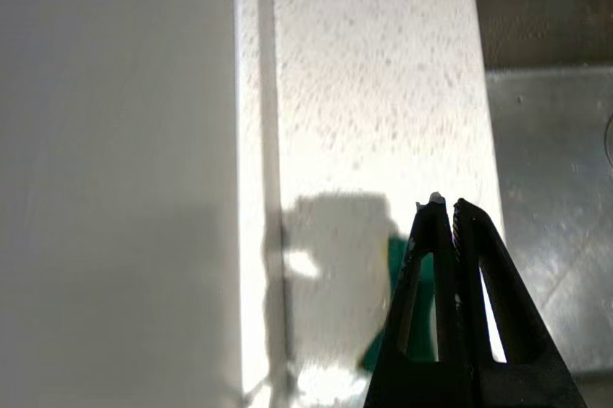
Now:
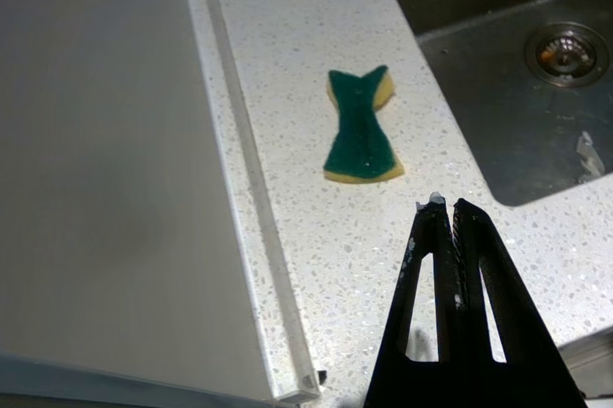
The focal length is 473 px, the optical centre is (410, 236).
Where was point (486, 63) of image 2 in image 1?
[561, 129]
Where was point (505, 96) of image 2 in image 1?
[569, 178]
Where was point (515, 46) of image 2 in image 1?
[600, 117]
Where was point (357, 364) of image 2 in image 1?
out of view
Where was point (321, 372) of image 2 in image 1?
out of view
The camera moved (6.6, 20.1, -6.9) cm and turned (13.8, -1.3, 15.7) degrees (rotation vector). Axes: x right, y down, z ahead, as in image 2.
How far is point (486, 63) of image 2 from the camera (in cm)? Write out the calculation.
In image 1: (561, 129)
Lens distortion: small
Without the rotation = (561, 129) rotated by (-13.8, 1.3, -15.7) degrees = (549, 206)
Shift in y = 206 - 63 = 143 px
Pixels from centre = 206 - 236 = -30 px
Depth = (focal length · move down - pixels from centre · move ahead) / shift = (473 · 20.1 - (-30) · (-6.9)) / 143 = (9507.3 - 207) / 143 = 9300.3 / 143 = 65.0 cm
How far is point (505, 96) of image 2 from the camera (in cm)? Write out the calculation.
In image 1: (569, 178)
Lens distortion: small
Without the rotation = (569, 178) rotated by (-13.8, 1.3, -15.7) degrees = (573, 249)
Shift in y = 249 - 96 = 153 px
Pixels from centre = 249 - 236 = 13 px
Depth = (focal length · move down - pixels from centre · move ahead) / shift = (473 · 20.1 - 13 · (-6.9)) / 153 = (9507.3 - (-89.7)) / 153 = 9597 / 153 = 62.7 cm
